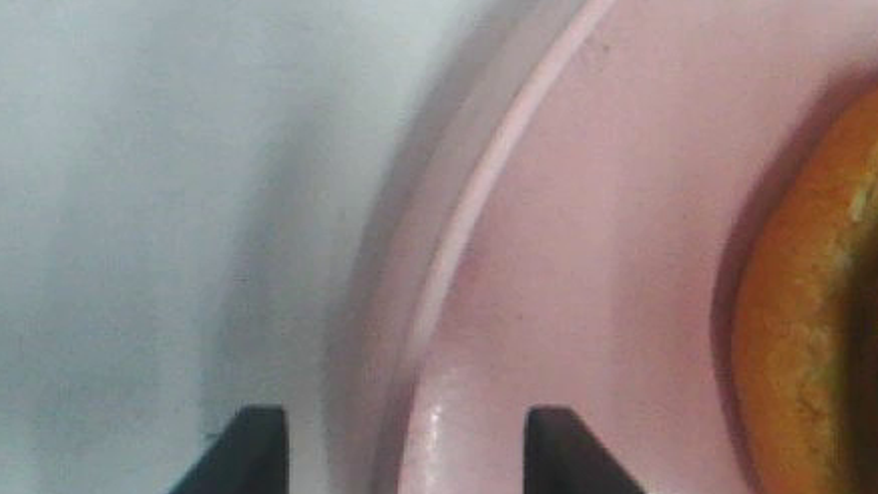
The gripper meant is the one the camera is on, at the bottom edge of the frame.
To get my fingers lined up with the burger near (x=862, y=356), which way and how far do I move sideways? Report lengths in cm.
right: 7.5

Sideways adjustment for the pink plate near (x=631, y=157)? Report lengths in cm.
right: 4.0

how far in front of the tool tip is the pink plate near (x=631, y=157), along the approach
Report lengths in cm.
6.7

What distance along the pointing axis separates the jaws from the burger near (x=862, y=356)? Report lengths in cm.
4.4

